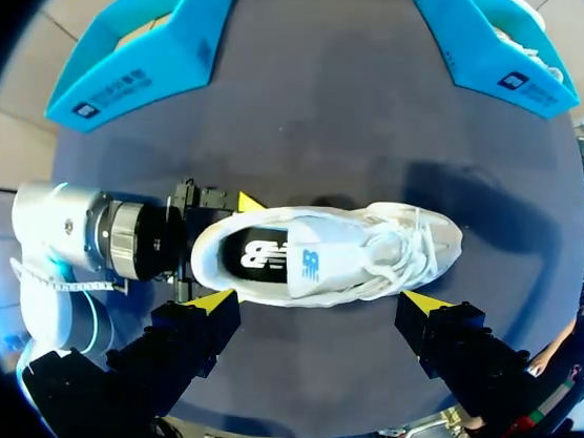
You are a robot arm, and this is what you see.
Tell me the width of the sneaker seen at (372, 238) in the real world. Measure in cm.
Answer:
8.0 cm
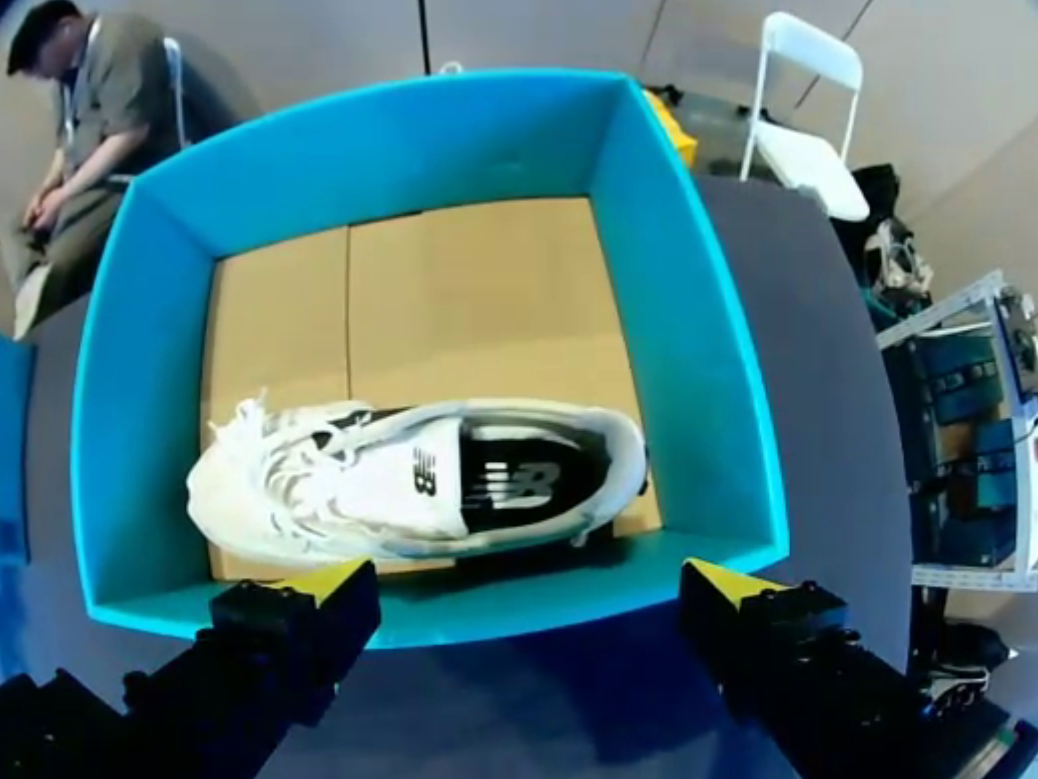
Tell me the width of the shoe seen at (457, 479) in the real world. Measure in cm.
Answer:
6.9 cm
